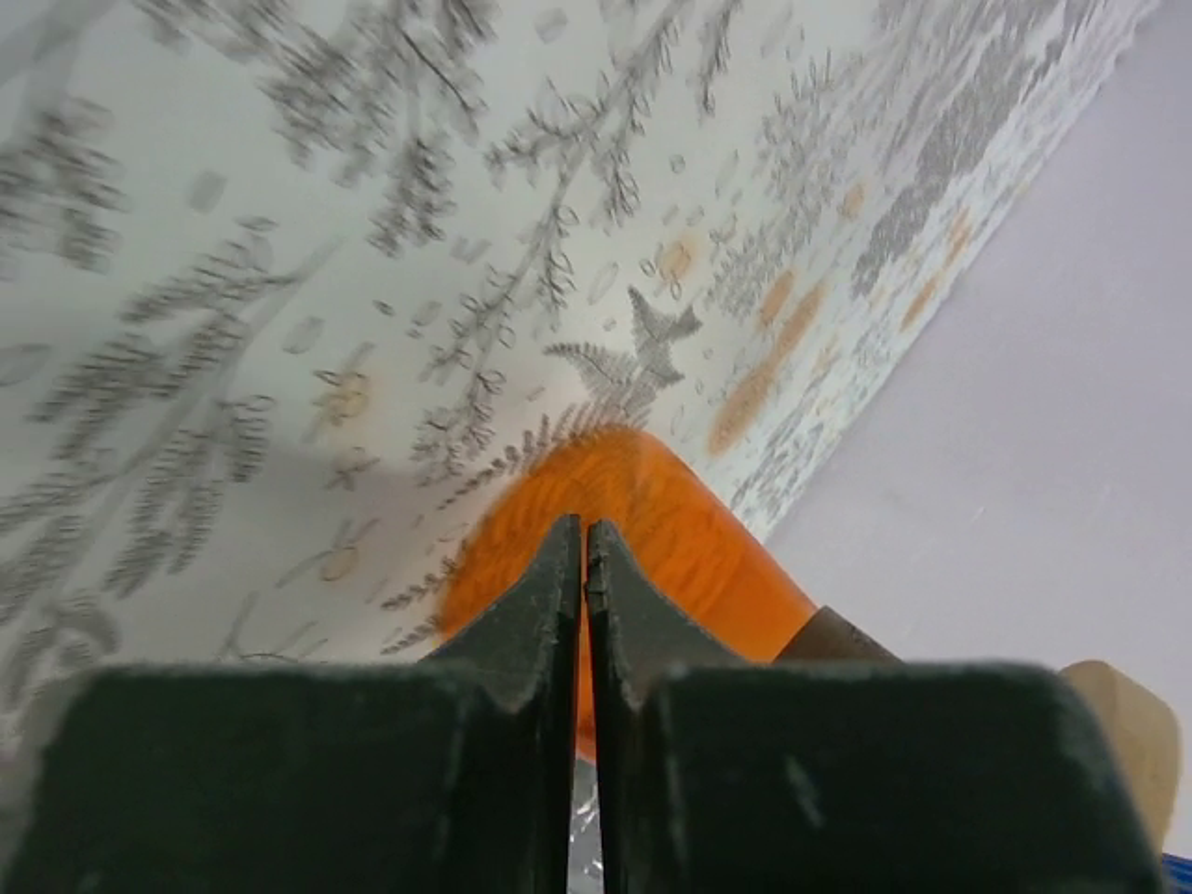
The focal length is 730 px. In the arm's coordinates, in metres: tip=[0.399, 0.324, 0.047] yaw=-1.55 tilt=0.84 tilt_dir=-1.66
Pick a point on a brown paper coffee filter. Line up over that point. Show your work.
Brown paper coffee filter: at (1140, 725)
Where the gripper would land: (470, 446)
Gap right in the image: about 0.050 m
Gap up in the image: about -0.018 m
Image right, in the arm's axes = (cos(yaw), sin(yaw)) = (cos(-1.55), sin(-1.55)) = (0.021, -1.000)
Image up, in the arm's axes = (-sin(yaw), cos(yaw)) = (1.000, 0.021)
Move = gap right * image right + gap up * image up = 0.050 * (0.021, -1.000) + (-0.018) * (1.000, 0.021) = (-0.017, -0.050) m
Goal = tip + move = (0.399, 0.324) + (-0.017, -0.050) = (0.382, 0.274) m
Length of the move = sqrt((-0.017)^2 + (-0.050)^2) = 0.053 m
Lined up already (within 0.02 m)? 0.053 >= 0.02, so no
